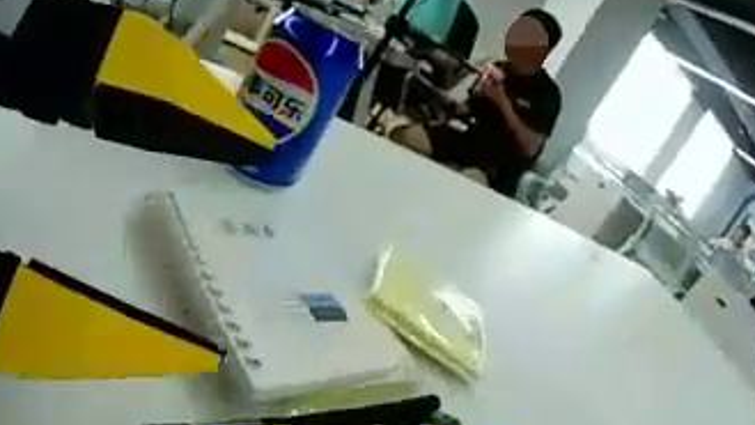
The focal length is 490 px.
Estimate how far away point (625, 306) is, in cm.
56.1
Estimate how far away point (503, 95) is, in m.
1.950
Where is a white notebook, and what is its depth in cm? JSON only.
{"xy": [267, 290], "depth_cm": 19.7}
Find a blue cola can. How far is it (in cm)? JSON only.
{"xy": [308, 63], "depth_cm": 27.5}
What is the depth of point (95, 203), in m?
0.215
